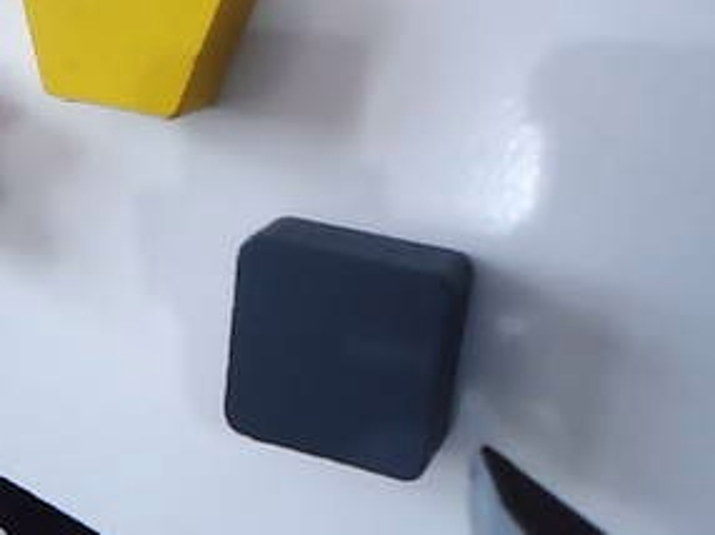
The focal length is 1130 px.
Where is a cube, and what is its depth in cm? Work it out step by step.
Location: (346, 346)
Endpoints: (323, 458), (365, 230)
Size in the image = √((365 - 323)² + (458 - 230)²) = 232 px
True size ≈ 3.4 cm
Distance from the camera = focal length × true size / size in the image = 1130 × 3.4 / 232 = 16.6 cm
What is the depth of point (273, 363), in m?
0.17
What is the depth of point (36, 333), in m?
0.20
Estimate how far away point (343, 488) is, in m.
0.18
